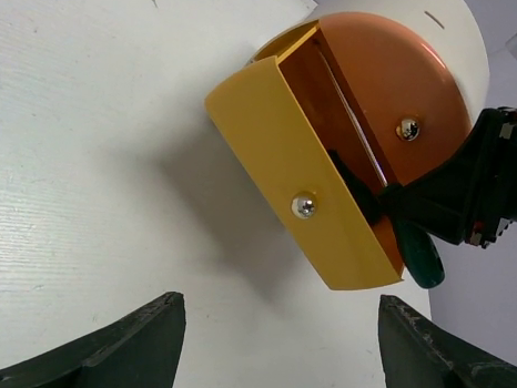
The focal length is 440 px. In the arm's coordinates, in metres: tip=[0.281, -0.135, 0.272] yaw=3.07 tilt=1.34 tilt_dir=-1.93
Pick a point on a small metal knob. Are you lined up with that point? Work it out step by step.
Small metal knob: at (302, 204)
Going straight down, the gripper lands at: (10, 348)
Offset right in the picture ≈ 0.147 m
Offset up in the picture ≈ 0.121 m
Picture right, in the arm's axes = (cos(yaw), sin(yaw)) = (cos(3.07), sin(3.07)) = (-0.997, 0.072)
Picture up, in the arm's axes = (-sin(yaw), cos(yaw)) = (-0.072, -0.997)
Move = offset right · picture right + offset up · picture up = 0.147 · (-0.997, 0.072) + 0.121 · (-0.072, -0.997) = (-0.155, -0.110) m
Goal = tip + move = (0.281, -0.135) + (-0.155, -0.110) = (0.126, -0.245) m
Length of the move = √((-0.155)² + (-0.110)²) = 0.190 m
Lined up (within 0.02 m)? 0.190 ≥ 0.02, so no
